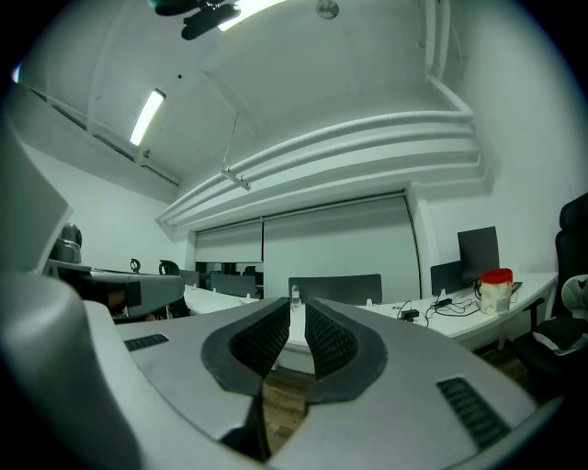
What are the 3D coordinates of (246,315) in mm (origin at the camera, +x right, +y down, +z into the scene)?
(-30, 51, 74)

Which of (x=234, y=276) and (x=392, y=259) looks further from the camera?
(x=234, y=276)

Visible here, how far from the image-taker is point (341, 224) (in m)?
1.516

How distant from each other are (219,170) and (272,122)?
1.278m

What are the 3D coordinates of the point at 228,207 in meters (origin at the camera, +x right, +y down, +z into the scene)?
(-1.077, -0.369, 2.072)

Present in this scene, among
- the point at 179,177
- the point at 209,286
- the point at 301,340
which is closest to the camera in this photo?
the point at 301,340

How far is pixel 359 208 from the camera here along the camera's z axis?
4.809 feet

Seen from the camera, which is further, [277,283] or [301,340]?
[277,283]

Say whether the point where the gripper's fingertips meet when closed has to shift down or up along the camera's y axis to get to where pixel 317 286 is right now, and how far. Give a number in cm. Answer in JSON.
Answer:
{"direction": "down", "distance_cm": 45.6}

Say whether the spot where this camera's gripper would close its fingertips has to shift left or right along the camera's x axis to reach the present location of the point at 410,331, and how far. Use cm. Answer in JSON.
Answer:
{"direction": "right", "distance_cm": 6.4}

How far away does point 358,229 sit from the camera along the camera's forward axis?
4.679 ft

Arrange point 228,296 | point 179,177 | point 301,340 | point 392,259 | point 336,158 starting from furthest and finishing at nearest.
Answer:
point 179,177, point 228,296, point 336,158, point 392,259, point 301,340

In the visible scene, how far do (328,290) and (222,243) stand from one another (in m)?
1.945

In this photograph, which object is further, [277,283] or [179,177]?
[179,177]

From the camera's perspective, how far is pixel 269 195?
1.797 metres

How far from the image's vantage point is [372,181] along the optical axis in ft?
4.128

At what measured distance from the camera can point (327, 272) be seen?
146.6 cm

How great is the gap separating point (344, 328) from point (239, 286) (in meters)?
1.761

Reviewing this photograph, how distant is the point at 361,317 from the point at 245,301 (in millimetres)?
1529

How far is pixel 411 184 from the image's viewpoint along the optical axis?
3.617ft

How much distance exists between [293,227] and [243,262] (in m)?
0.984

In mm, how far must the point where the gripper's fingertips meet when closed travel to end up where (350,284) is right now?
1172

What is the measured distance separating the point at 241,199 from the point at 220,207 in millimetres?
497

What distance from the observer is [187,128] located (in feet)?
5.969

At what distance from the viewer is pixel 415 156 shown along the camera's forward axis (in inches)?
40.50

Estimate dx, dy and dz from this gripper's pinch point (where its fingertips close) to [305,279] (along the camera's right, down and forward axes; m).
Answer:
(0.094, 0.402, 1.161)

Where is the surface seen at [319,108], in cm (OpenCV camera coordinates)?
(33.6, -178.7, 163.6)
